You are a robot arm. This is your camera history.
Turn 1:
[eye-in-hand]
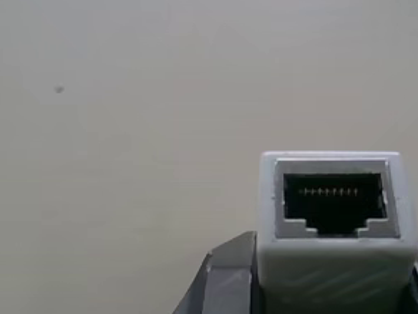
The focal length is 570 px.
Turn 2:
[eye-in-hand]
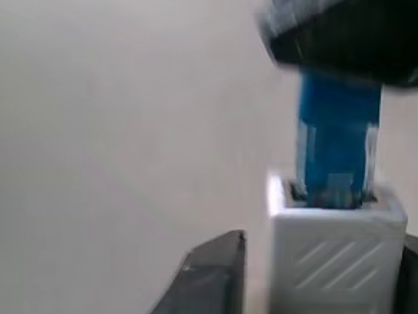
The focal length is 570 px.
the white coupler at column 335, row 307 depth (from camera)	87 mm
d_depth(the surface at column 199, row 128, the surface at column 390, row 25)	59 mm
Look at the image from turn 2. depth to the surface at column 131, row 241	108 mm
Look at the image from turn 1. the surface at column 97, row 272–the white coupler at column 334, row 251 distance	55 mm
